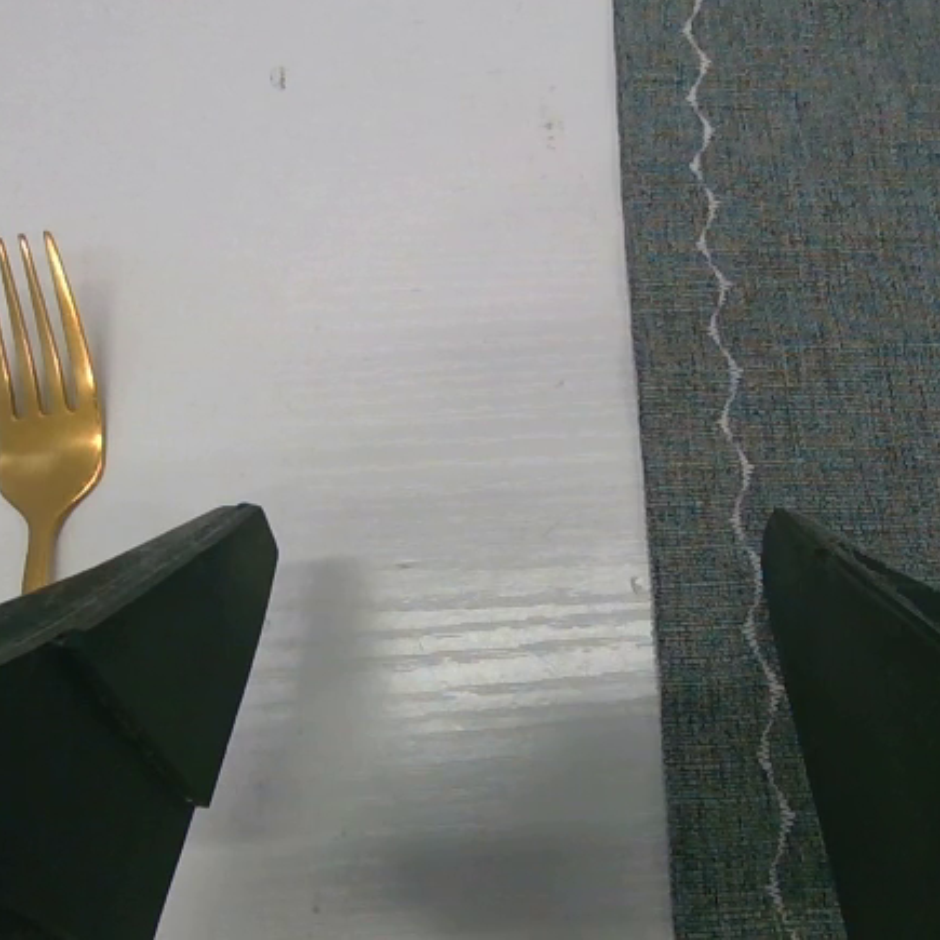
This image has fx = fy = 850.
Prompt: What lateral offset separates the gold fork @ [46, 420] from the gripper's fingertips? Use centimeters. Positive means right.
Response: -11.1

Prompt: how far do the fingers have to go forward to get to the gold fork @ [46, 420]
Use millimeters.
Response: 42

